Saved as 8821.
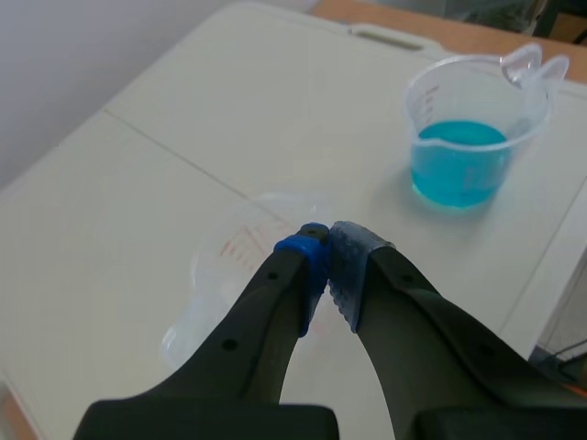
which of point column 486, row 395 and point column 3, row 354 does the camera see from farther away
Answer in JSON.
{"value": "point column 3, row 354"}
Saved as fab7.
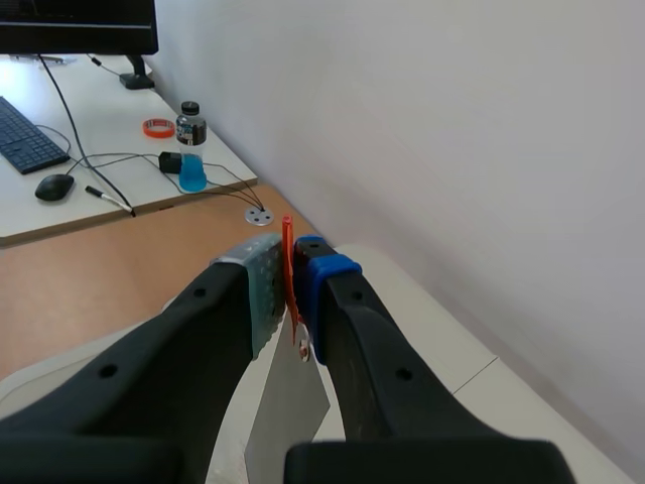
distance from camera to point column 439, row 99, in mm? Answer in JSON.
{"value_mm": 621}
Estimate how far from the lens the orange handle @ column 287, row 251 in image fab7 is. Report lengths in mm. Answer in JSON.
{"value_mm": 123}
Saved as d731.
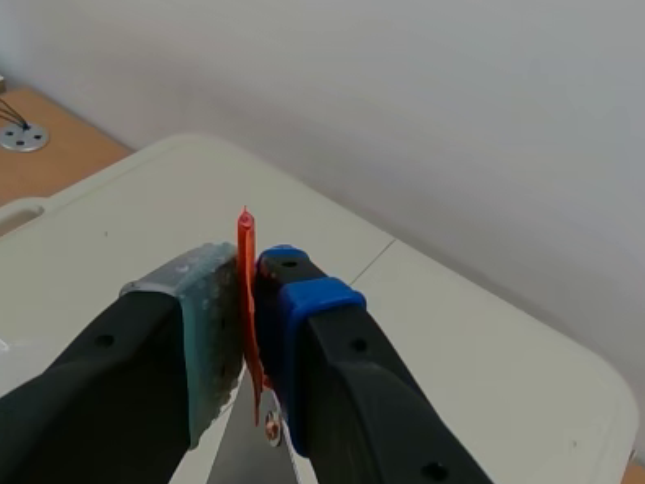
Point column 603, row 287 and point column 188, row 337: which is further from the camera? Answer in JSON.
{"value": "point column 603, row 287"}
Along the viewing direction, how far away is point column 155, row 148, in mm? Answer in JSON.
{"value_mm": 681}
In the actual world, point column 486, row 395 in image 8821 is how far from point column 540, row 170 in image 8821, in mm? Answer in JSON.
{"value_mm": 317}
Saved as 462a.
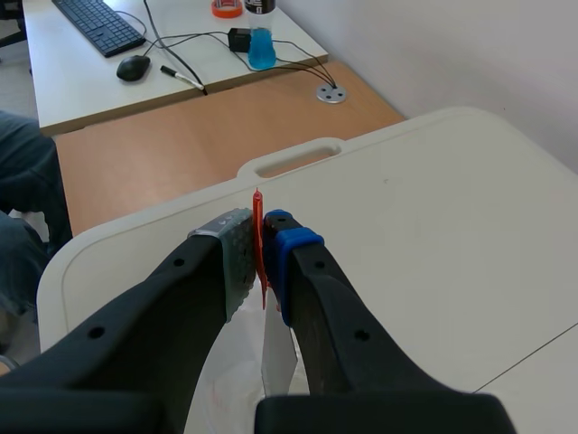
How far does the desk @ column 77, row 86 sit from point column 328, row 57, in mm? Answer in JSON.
{"value_mm": 614}
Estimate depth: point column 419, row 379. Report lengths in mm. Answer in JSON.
{"value_mm": 57}
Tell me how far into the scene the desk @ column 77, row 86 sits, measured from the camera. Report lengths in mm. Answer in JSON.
{"value_mm": 808}
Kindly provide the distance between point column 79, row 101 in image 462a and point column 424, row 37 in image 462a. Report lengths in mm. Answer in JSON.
{"value_mm": 735}
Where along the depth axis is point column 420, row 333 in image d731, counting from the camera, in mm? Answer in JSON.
{"value_mm": 568}
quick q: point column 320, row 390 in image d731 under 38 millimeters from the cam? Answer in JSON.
{"value": false}
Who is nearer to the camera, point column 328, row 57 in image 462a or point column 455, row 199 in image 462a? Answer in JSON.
{"value": "point column 455, row 199 in image 462a"}
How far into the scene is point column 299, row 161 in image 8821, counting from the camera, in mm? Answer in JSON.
{"value_mm": 361}
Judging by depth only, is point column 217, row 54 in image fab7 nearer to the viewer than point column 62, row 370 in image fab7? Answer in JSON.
{"value": false}
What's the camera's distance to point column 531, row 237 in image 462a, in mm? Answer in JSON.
{"value_mm": 339}
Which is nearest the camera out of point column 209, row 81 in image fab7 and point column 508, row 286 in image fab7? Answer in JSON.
{"value": "point column 508, row 286 in image fab7"}
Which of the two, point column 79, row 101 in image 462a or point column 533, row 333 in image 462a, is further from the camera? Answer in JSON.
{"value": "point column 79, row 101 in image 462a"}
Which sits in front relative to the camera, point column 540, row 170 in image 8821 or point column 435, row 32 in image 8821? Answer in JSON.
{"value": "point column 540, row 170 in image 8821"}
